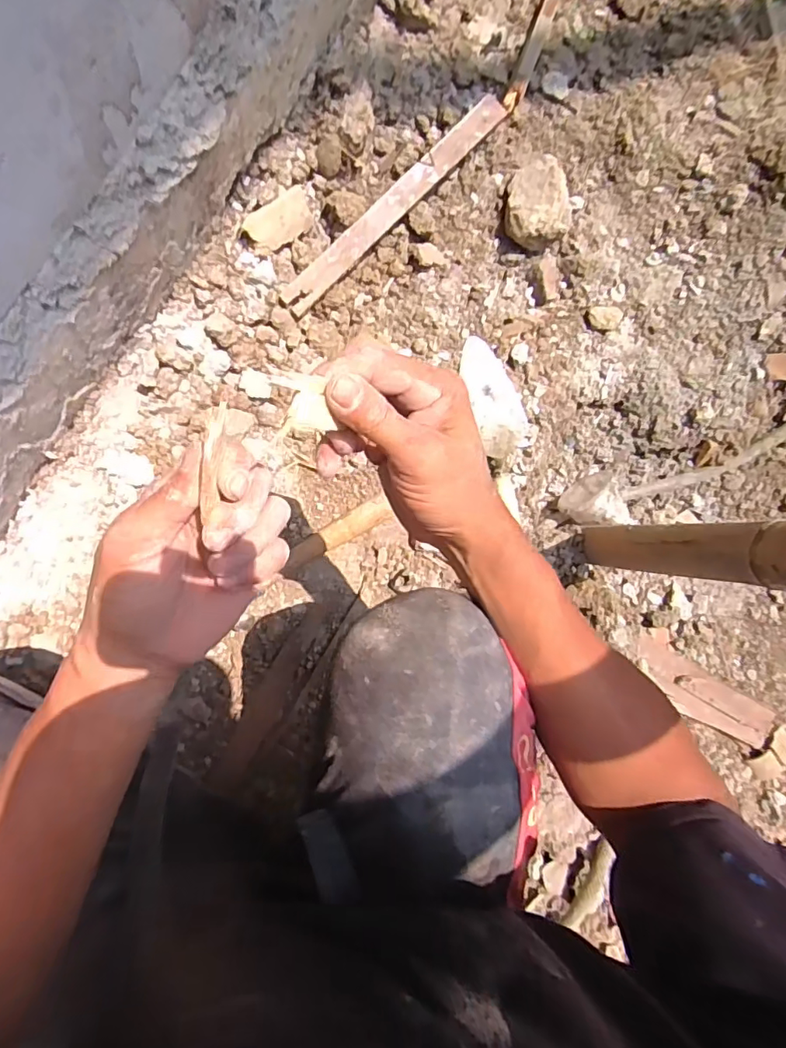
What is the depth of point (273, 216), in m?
0.606
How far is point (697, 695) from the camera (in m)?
0.827
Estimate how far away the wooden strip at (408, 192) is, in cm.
64.9
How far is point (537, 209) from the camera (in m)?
0.689
